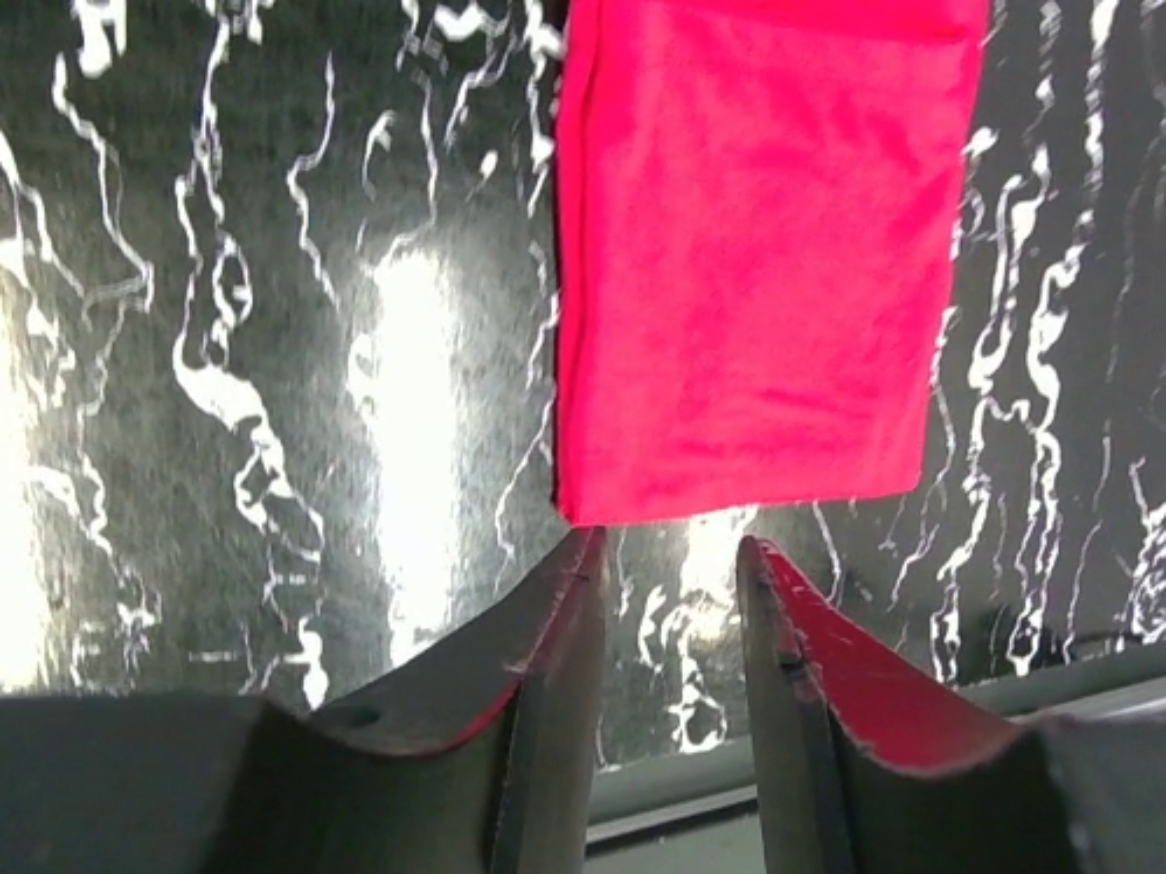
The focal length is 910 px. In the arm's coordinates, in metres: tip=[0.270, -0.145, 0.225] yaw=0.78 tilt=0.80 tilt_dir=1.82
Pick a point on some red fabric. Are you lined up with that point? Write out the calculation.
Red fabric: at (779, 22)
Going straight down, the gripper lands at: (406, 382)
Error right in the image ≈ 0.136 m
Error up in the image ≈ 0.134 m
Image right, in the arm's axes = (cos(yaw), sin(yaw)) = (cos(0.78), sin(0.78)) = (0.711, 0.703)
Image up, in the arm's axes = (-sin(yaw), cos(yaw)) = (-0.703, 0.711)
Move = error right × image right + error up × image up = 0.136 × (0.711, 0.703) + 0.134 × (-0.703, 0.711) = (0.002, 0.191) m
Target = tip + move = (0.270, -0.145) + (0.002, 0.191) = (0.272, 0.046) m
Distance to move = √(0.002² + 0.191²) = 0.191 m
Lined up (within 0.02 m)? 0.191 ≥ 0.02, so no
